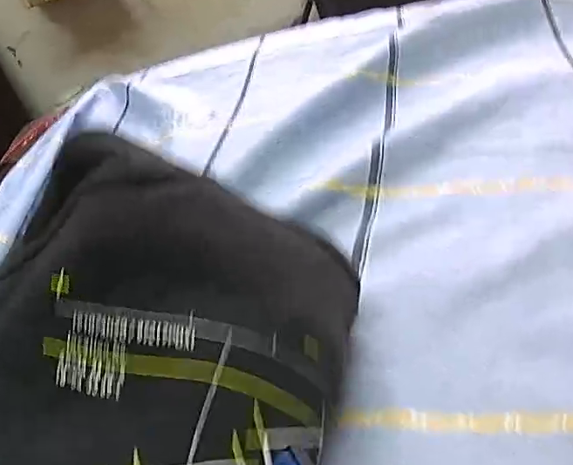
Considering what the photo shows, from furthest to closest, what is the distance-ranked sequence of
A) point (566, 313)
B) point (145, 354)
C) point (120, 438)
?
point (566, 313) → point (145, 354) → point (120, 438)

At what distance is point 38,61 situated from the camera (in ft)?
5.240

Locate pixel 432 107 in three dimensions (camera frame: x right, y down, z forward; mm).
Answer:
(114, -95, 391)

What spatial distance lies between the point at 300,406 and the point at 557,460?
0.106 m

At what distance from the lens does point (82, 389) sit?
0.159 m

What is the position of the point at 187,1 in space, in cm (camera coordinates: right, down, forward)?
(-23.5, -65.2, 138.9)

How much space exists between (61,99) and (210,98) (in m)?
1.358

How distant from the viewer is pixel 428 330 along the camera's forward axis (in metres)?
0.244

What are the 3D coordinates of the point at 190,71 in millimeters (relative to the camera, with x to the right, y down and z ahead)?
(-106, -195, 621)

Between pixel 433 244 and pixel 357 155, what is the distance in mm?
103

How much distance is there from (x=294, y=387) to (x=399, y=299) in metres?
0.097

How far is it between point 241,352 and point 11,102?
5.836 feet

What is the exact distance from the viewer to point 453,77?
0.420 meters

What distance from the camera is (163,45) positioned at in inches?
58.62

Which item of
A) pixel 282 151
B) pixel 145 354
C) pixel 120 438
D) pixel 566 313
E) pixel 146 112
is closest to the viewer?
pixel 120 438

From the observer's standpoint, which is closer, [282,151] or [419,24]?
[282,151]

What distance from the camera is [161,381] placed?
166mm

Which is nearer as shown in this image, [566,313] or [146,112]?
[566,313]

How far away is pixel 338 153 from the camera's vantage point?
378mm

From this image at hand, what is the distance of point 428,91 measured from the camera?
411 millimetres

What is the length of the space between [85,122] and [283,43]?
0.250 m

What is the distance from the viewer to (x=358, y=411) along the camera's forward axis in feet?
0.724

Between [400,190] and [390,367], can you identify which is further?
[400,190]
